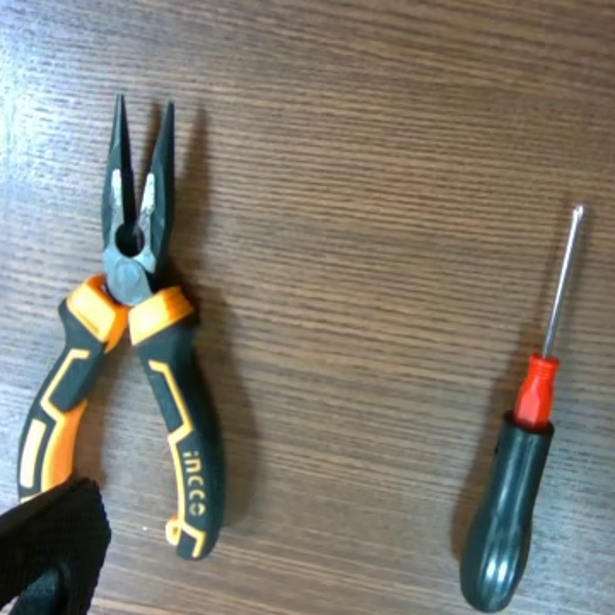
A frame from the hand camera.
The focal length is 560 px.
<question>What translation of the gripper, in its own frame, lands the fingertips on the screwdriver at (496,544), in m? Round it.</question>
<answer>0.04 right, 0.08 down and 0.07 forward</answer>
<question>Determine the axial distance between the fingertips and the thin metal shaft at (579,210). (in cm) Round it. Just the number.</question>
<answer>11</answer>
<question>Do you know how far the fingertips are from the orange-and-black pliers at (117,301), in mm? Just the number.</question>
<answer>131</answer>
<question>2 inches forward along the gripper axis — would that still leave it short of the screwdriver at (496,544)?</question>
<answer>yes</answer>
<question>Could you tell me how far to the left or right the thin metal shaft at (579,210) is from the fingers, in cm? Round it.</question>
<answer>7 right</answer>
